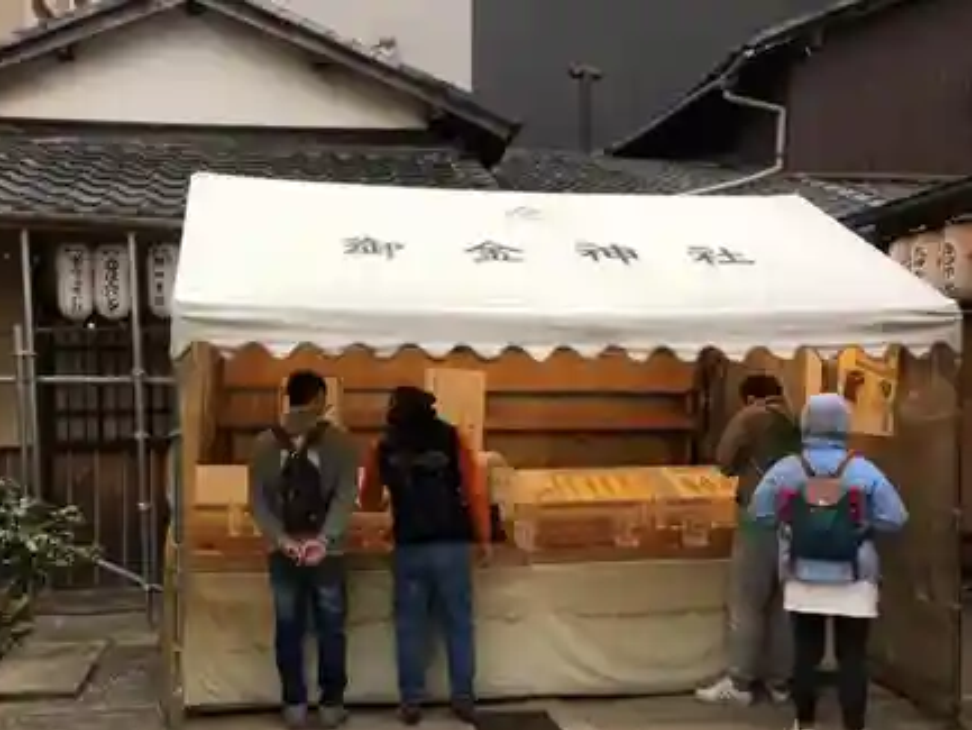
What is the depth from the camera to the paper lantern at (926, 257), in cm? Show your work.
Edges: (934, 233), (934, 285)
Actual span across the line of sight ≈ 36.3 cm
Apparent span = 285 - 233 = 52 px
Focal length ≈ 1220 px
Distance from the camera = focal length × actual span / apparent span = 1220 × 36.3 / 52 = 851.7 cm
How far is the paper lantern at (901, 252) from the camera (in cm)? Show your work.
Edges: (908, 236), (908, 268)
Actual span across the line of sight ≈ 23.0 cm
Apparent span = 268 - 236 = 32 px
Distance from the camera = focal length × actual span / apparent span = 1220 × 23.0 / 32 = 876.9 cm
